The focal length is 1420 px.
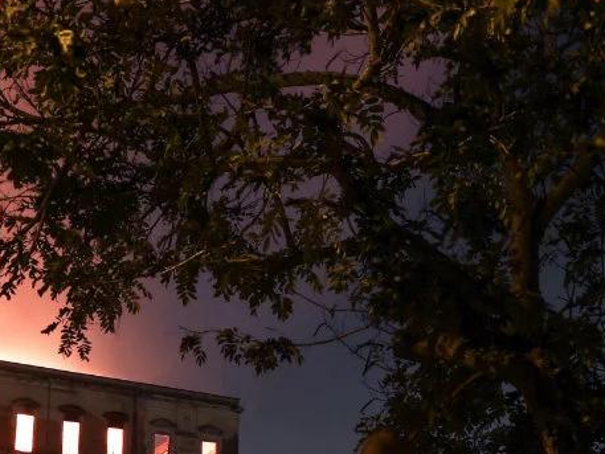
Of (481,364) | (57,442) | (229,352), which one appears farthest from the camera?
(57,442)

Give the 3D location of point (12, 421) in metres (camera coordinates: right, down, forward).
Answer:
(-15.33, 10.29, 74.01)

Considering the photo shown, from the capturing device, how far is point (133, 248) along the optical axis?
591 inches

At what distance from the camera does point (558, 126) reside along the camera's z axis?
1297 centimetres

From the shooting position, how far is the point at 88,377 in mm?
77308

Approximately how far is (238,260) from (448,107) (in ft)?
8.03

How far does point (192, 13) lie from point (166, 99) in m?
1.12

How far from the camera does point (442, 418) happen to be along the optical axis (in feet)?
48.0

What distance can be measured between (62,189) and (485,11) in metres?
4.84

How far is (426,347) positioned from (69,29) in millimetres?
4455

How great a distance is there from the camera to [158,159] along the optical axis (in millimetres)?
14272

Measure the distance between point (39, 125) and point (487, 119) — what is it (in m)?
4.22

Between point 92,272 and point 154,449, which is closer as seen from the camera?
point 92,272

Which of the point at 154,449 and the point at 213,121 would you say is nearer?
the point at 213,121

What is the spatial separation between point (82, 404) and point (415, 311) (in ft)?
216

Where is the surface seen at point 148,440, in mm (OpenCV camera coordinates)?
(-8431, 11703, 77203)

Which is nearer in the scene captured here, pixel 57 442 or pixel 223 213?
pixel 223 213

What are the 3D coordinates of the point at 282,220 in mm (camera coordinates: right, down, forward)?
(-187, -62, 13248)

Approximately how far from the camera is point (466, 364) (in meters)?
13.1

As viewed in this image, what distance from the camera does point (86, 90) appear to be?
44.4 feet

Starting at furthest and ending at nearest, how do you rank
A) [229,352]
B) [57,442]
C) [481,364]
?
[57,442] → [229,352] → [481,364]

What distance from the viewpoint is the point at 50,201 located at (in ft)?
46.9

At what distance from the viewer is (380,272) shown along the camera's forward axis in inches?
520
